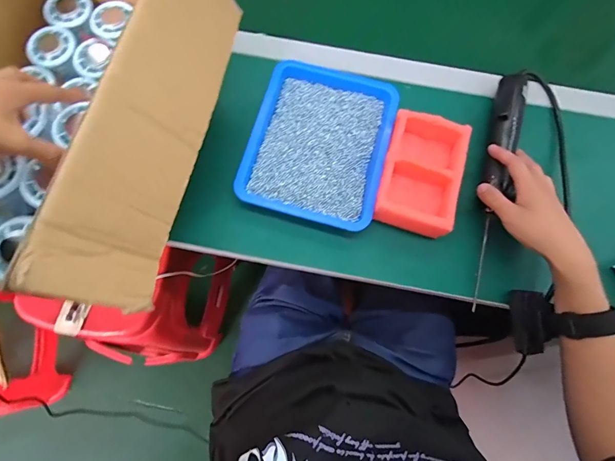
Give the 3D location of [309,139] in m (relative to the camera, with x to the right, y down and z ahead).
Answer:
(0.002, -0.124, 0.477)

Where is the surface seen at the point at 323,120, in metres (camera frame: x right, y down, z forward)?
(0.022, -0.152, 0.488)

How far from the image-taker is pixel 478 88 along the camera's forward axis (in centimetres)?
53.2

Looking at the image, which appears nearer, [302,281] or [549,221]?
[549,221]

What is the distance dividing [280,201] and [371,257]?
139 mm

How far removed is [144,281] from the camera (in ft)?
1.011

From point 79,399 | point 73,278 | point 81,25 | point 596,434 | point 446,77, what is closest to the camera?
point 73,278

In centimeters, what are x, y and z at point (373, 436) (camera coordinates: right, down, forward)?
(6.6, 20.7, 35.8)

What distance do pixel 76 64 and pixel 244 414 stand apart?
0.482 meters

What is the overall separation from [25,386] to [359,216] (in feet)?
3.433

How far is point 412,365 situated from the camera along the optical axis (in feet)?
1.612

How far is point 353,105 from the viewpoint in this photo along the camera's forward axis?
0.495 meters

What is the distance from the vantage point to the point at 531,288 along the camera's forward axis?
435mm

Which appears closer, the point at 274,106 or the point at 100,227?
the point at 100,227

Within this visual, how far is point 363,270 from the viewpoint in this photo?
0.463 meters

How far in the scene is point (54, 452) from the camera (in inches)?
43.17

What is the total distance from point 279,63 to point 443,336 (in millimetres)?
463

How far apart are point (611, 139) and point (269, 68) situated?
1.678 feet

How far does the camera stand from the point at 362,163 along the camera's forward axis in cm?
47.6

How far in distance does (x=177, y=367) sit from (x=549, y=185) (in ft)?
3.834

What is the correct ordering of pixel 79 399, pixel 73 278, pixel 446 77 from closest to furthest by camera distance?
pixel 73 278
pixel 446 77
pixel 79 399

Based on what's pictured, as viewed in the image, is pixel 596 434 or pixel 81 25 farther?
pixel 81 25

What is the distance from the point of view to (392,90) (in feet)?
1.615
